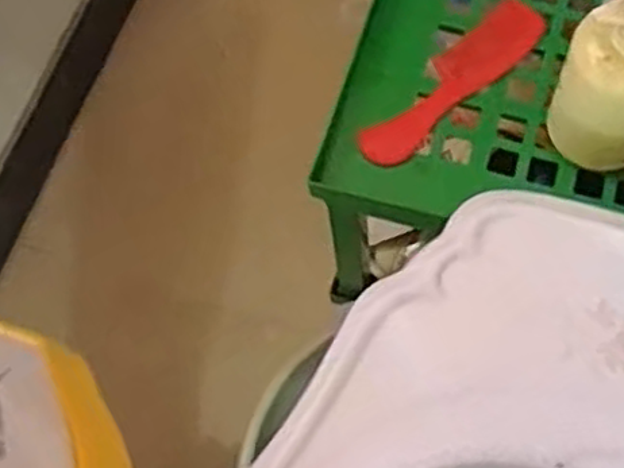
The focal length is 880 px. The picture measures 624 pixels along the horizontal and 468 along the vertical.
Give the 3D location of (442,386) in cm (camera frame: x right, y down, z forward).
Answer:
(8.9, 10.3, 59.2)

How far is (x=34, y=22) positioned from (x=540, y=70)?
31.04 inches

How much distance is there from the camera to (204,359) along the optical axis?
135.6cm

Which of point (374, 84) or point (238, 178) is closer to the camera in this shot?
point (374, 84)

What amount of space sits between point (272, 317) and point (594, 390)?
826 millimetres

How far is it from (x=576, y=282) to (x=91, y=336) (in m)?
0.97

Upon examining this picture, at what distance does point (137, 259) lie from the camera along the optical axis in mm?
1482

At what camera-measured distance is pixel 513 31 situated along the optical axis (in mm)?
794

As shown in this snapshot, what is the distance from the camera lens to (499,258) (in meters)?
0.61

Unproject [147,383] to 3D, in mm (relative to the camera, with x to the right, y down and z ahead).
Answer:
(-244, 224, 1355)

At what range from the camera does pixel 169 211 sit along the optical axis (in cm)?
151.3

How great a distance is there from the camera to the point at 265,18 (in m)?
1.59

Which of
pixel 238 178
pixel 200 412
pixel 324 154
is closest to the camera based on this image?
pixel 324 154

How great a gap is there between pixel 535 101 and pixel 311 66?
82.2 cm

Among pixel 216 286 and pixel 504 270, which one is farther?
pixel 216 286

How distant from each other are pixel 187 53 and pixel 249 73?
0.12m

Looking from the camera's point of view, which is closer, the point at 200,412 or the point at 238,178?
the point at 200,412

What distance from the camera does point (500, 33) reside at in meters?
0.80

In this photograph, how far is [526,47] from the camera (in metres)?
0.78

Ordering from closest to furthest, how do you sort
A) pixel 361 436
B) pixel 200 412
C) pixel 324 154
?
pixel 361 436
pixel 324 154
pixel 200 412

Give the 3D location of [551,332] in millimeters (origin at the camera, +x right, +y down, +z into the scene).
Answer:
(165, 67, 595)

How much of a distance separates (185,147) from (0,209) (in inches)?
13.41

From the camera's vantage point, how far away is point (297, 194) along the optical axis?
1468 mm
